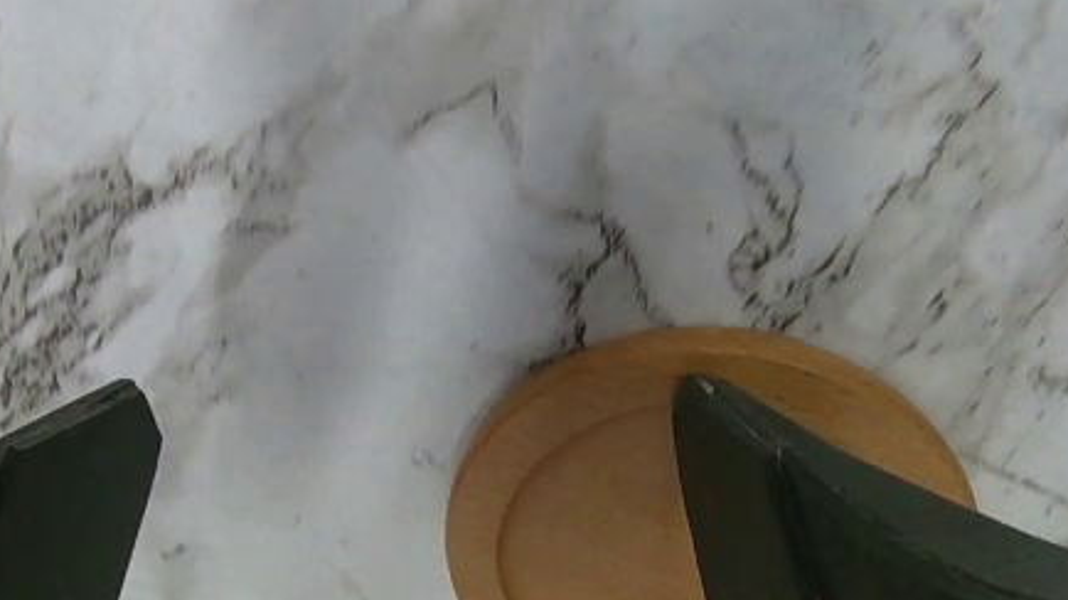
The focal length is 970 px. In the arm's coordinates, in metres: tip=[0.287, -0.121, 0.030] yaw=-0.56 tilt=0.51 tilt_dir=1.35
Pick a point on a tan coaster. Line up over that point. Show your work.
Tan coaster: at (611, 539)
Spot straight below the gripper: (434, 351)
Gap right in the picture: about 0.032 m
Gap up in the picture: about -0.031 m
Picture right, in the arm's axes = (cos(yaw), sin(yaw)) = (cos(-0.56), sin(-0.56)) = (0.847, -0.531)
Picture up, in the arm's axes = (-sin(yaw), cos(yaw)) = (0.531, 0.847)
Move = gap right * picture right + gap up * picture up = 0.032 * (0.847, -0.531) + (-0.031) * (0.531, 0.847) = (0.011, -0.043) m
Goal = tip + move = (0.287, -0.121) + (0.011, -0.043) = (0.298, -0.164) m
Distance to move = sqrt(0.011^2 + (-0.043)^2) = 0.044 m
Lined up before moving (within 0.02 m)? 0.044 >= 0.02, so no
